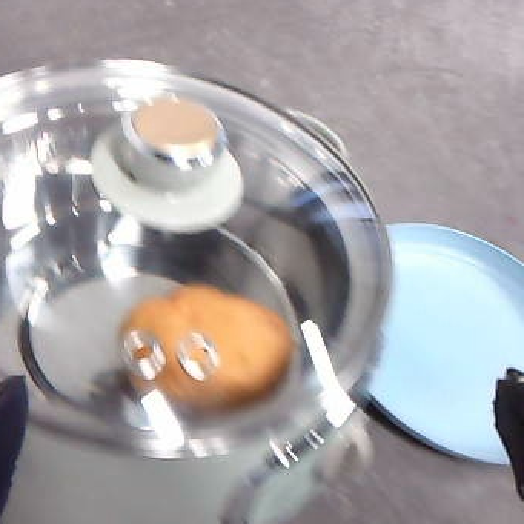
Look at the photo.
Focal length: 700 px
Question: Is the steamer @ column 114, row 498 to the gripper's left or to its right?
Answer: left

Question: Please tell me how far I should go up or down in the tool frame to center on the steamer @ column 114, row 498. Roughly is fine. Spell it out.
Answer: down one hundred twenty-five millimetres

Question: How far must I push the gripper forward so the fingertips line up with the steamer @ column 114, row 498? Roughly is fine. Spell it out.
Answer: one hundred twenty-one millimetres

